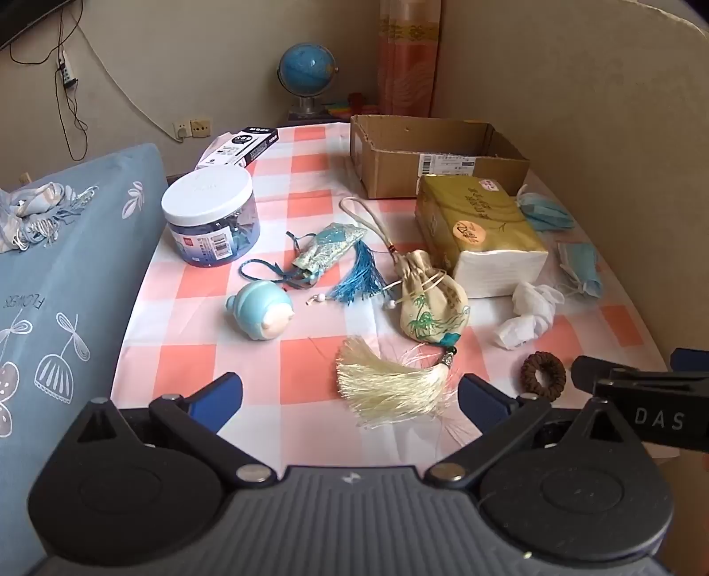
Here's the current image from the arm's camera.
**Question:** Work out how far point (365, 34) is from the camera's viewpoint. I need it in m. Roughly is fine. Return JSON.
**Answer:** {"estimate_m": 1.02}

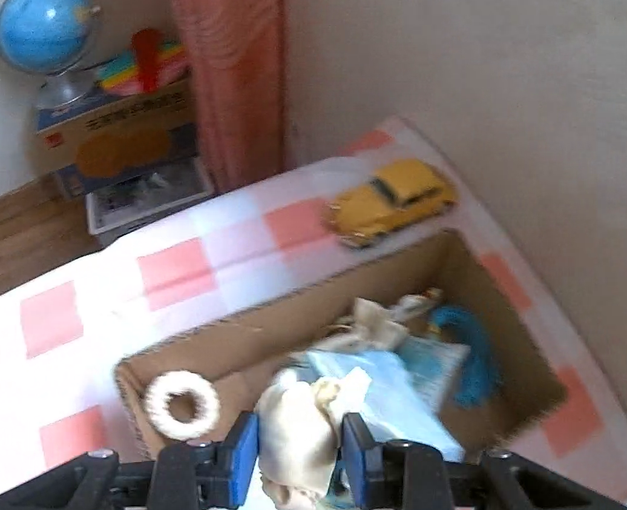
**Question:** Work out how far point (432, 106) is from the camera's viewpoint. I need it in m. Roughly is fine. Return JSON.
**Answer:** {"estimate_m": 0.44}

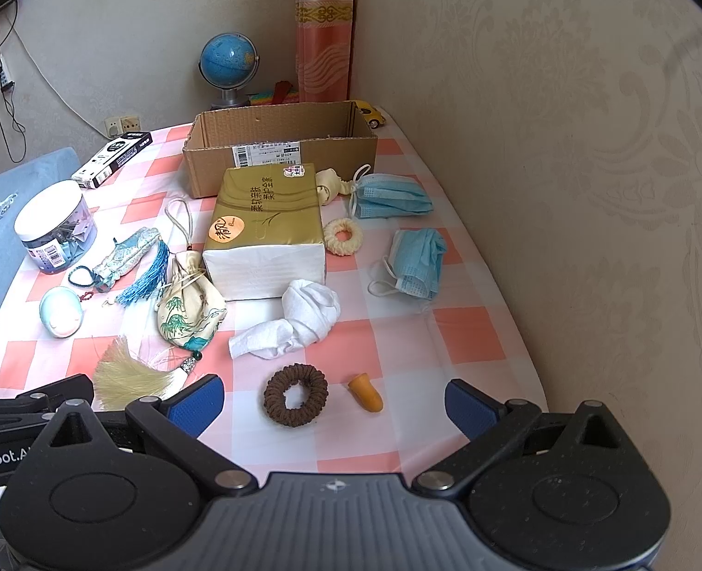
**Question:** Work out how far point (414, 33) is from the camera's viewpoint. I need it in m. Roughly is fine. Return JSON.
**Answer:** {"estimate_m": 0.45}

